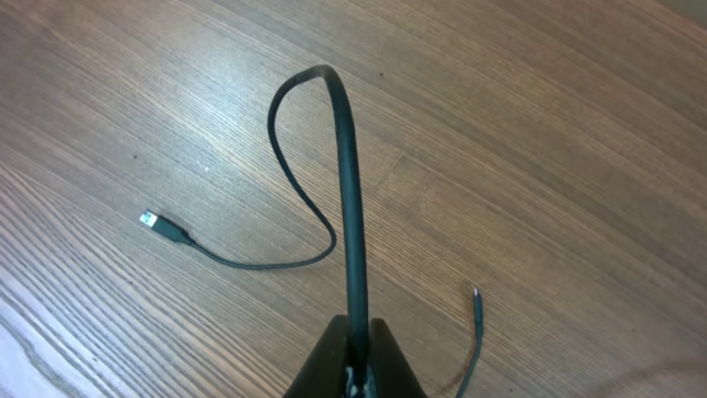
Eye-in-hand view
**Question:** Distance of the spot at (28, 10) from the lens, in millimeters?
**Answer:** Around 420 millimeters

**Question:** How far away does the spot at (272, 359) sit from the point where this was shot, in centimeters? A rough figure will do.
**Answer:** Around 36 centimeters

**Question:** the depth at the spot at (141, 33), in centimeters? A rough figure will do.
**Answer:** Around 41 centimeters

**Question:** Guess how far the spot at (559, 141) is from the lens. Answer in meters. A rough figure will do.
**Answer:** Around 0.39 meters

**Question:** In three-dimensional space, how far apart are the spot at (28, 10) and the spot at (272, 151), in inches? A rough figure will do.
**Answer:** Around 12 inches

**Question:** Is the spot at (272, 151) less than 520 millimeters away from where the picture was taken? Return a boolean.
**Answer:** True

